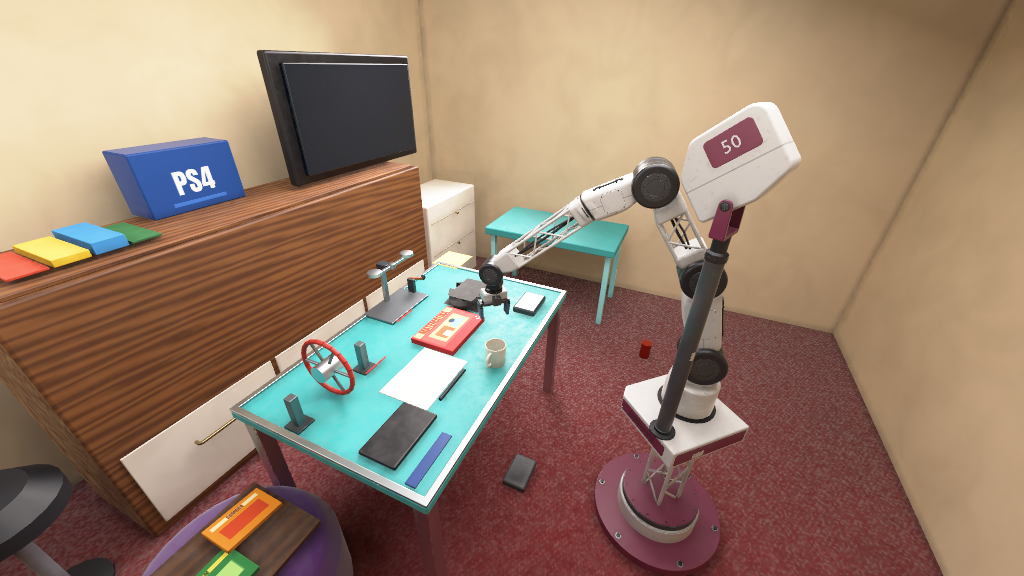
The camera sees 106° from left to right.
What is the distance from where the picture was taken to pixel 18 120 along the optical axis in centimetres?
149.7

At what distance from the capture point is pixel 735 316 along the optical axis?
3.314 m

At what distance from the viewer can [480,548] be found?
1691mm

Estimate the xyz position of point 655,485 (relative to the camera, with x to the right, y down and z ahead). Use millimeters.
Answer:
(660, 909, 1790)

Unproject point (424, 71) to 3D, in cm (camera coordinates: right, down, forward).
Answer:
(-79.7, -197.1, 354.2)

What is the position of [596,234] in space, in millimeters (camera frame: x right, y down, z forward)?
(662, -419, 3051)

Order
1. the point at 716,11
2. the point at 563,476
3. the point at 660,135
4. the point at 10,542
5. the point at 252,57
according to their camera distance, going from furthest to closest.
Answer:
the point at 660,135 > the point at 716,11 > the point at 252,57 > the point at 563,476 > the point at 10,542

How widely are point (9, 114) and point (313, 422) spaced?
65.23 inches

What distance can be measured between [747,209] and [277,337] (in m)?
3.284

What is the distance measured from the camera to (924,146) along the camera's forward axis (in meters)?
2.426

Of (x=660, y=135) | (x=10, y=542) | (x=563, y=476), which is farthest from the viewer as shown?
(x=660, y=135)

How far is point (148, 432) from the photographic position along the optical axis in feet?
5.152

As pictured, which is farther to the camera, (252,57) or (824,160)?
(824,160)

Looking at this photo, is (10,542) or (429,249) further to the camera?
(429,249)

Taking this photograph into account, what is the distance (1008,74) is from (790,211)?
1.137 meters

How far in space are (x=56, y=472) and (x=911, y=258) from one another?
422.9 cm

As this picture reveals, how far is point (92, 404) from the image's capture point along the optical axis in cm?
138.7

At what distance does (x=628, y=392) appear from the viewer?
1560 millimetres

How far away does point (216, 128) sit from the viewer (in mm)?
2120

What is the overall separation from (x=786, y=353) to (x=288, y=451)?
11.039 feet

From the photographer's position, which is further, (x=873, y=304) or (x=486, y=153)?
(x=486, y=153)

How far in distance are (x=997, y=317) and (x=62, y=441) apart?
3.908 metres

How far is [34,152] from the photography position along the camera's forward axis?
1.552 metres
